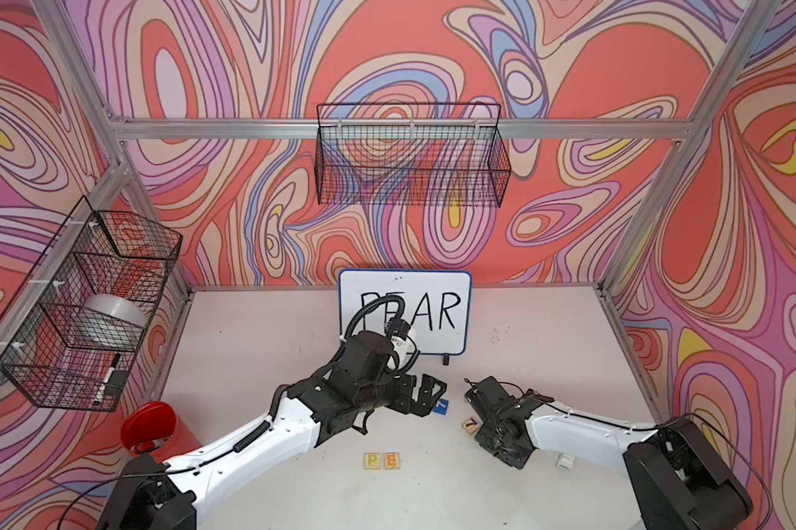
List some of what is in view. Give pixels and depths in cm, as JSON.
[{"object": "white tape roll", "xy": [107, 319], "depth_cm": 70.6}]
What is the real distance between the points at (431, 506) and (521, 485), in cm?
18.9
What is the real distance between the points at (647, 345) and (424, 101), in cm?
78.4
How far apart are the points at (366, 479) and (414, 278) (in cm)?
44.0
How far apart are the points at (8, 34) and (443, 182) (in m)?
0.811
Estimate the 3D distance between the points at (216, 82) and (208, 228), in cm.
35.8
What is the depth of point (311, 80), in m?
0.864
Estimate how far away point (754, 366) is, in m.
0.776
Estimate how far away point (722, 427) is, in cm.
85.8
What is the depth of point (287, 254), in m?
1.186
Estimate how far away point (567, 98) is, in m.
0.893
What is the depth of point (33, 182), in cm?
72.6
